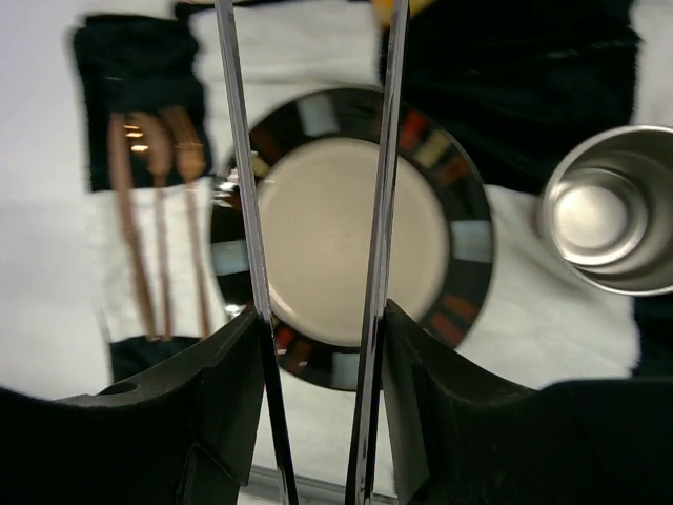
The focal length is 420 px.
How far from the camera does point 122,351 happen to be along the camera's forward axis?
0.413 m

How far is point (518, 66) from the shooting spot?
25.5 cm

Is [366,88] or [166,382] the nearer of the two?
[166,382]

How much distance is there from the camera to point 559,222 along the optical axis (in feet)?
0.875

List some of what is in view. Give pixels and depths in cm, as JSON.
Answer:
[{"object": "striped-rim plate", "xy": [353, 226], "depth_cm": 31.1}]

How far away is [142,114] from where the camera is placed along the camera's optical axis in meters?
0.352

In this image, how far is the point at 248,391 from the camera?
0.115 m

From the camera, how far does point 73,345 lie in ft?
1.499

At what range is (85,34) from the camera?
363mm

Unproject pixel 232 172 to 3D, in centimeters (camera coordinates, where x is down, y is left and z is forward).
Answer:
(-6.6, 8.4, 32.8)

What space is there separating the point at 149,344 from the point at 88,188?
161mm

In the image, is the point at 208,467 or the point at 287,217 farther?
the point at 287,217

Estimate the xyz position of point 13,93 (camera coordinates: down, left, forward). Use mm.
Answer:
(-172, 345, 436)

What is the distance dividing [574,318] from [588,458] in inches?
10.60

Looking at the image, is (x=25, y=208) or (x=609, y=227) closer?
(x=609, y=227)

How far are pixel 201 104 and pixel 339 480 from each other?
0.341m

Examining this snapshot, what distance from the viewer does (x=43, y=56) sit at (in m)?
0.414

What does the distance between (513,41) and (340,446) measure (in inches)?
12.80
